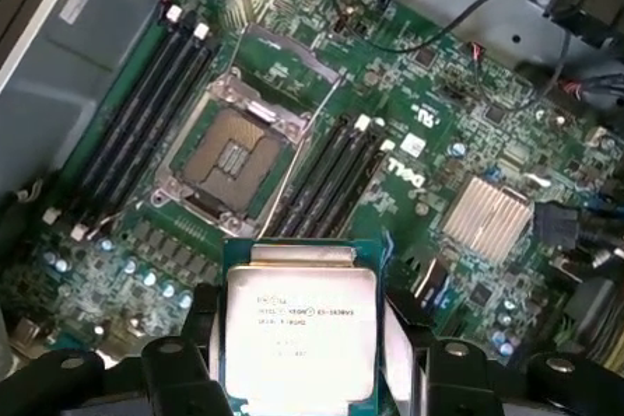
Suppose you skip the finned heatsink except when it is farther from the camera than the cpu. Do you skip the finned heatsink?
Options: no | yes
no
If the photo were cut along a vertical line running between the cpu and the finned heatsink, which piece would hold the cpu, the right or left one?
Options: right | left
left
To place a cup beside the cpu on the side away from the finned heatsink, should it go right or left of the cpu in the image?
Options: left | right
left
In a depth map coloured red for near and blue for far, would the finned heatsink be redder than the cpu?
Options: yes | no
no
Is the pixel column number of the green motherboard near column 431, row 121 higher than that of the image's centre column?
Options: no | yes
yes
